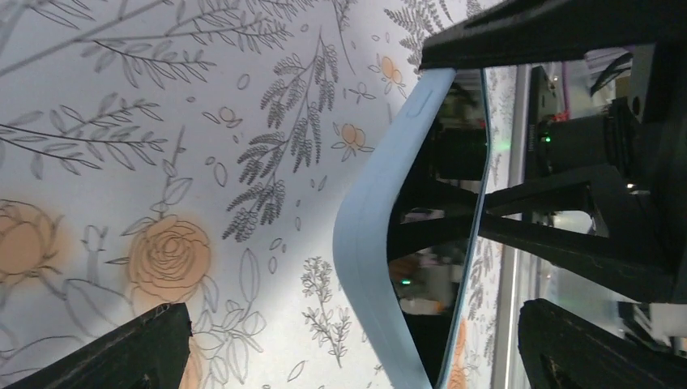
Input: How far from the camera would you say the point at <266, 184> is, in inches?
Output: 5.7 inches
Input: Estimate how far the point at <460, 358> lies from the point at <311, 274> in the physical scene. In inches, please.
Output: 6.1 inches
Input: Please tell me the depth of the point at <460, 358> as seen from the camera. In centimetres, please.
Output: 24.8 centimetres
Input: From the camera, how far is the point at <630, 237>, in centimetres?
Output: 13.4 centimetres
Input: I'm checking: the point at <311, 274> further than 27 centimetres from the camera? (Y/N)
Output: N
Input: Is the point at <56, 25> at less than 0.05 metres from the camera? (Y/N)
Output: N
